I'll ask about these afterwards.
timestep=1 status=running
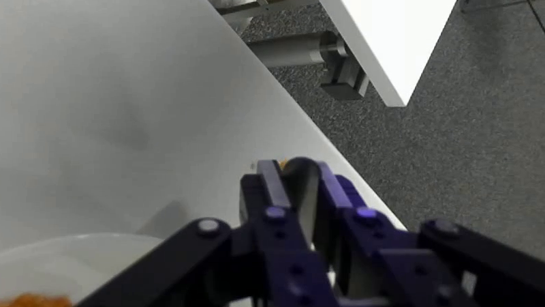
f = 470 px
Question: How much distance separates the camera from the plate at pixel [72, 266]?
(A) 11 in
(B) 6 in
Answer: (B)

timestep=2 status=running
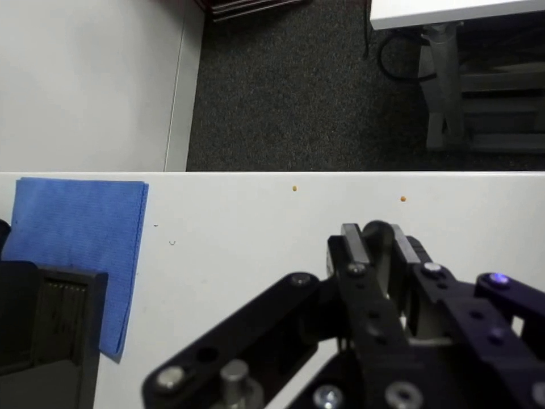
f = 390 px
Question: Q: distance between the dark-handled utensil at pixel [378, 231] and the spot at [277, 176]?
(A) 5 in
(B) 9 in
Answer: (B)

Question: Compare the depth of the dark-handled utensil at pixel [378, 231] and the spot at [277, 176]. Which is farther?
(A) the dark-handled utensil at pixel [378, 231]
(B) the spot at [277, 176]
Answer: (B)

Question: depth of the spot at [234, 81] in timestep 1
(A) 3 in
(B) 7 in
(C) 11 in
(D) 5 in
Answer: (B)

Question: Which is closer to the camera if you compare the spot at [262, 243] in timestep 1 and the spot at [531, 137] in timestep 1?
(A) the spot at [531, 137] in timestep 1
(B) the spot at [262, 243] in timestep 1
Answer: (B)

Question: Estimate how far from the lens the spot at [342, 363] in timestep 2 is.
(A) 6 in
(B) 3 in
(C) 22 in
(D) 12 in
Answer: (B)

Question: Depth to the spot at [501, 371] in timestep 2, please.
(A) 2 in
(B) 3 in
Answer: (B)

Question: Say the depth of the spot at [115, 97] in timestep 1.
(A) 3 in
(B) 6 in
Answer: (B)

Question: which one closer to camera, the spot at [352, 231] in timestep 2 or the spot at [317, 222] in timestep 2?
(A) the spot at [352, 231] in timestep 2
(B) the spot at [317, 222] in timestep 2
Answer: (A)

